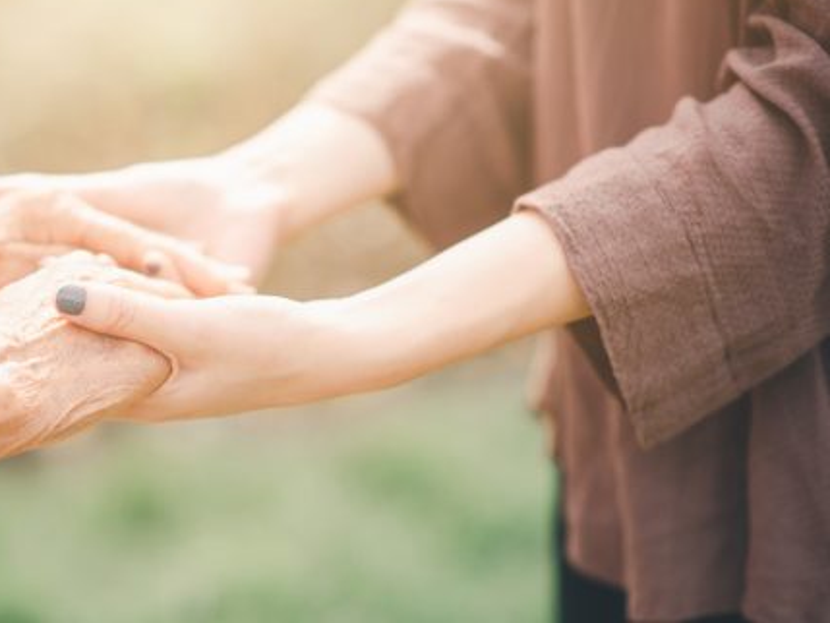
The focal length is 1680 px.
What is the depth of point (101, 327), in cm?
99.8
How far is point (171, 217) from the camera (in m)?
1.224
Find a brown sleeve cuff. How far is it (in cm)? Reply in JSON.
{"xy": [639, 293], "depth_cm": 94.8}
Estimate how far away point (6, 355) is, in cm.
95.4
